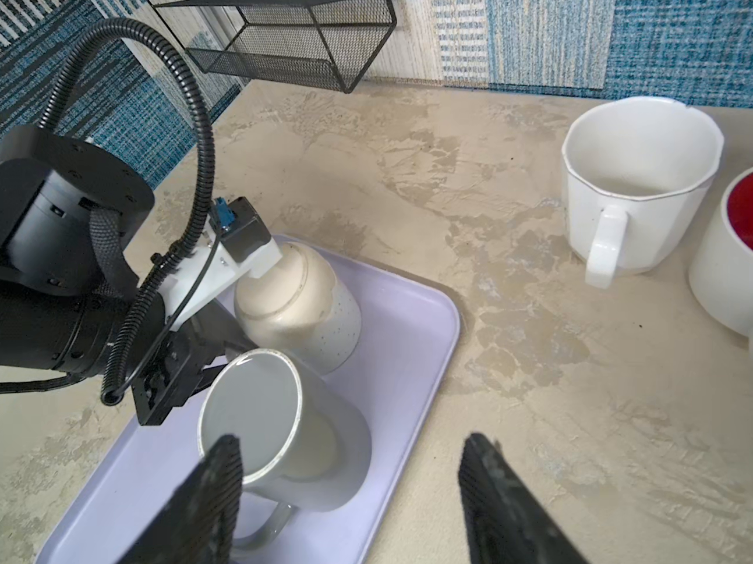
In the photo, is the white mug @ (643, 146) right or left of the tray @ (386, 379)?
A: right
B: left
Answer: A
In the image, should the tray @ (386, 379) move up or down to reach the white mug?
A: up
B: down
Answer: A
